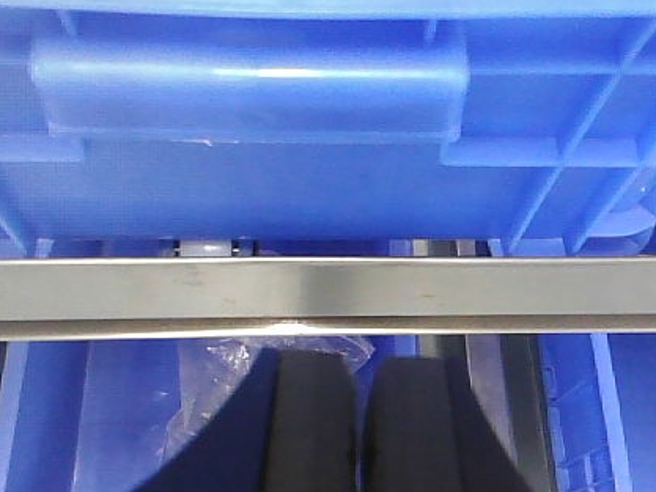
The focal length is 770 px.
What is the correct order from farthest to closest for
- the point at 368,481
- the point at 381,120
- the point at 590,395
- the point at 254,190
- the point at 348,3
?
the point at 590,395
the point at 254,190
the point at 381,120
the point at 348,3
the point at 368,481

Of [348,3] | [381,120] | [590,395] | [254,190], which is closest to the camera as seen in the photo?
[348,3]

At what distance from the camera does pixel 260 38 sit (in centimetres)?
18.9

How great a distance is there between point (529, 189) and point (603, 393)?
46.0cm

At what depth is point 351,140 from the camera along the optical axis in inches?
8.29

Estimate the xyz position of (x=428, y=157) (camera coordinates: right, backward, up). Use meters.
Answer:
(0.032, -0.246, 0.028)

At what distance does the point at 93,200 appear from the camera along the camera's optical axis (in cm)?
27.4

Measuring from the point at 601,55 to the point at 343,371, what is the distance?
0.413 feet

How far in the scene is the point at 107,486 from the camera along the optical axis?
797 mm

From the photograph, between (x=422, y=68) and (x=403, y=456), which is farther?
(x=422, y=68)

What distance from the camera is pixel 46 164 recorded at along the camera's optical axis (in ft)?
0.815

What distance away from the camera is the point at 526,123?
226 millimetres

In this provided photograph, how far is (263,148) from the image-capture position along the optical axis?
0.241 meters

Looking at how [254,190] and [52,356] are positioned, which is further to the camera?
[52,356]

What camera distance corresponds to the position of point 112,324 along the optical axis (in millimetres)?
350

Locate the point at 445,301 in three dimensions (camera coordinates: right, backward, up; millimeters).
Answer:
(50, -326, -23)

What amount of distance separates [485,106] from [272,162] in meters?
0.070

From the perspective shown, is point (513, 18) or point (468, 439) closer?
point (468, 439)

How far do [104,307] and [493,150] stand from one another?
7.29 inches

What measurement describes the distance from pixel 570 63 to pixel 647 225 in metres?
0.118

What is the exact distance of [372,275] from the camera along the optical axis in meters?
0.305

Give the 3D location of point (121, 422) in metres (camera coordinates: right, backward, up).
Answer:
(-0.220, -0.842, -0.189)
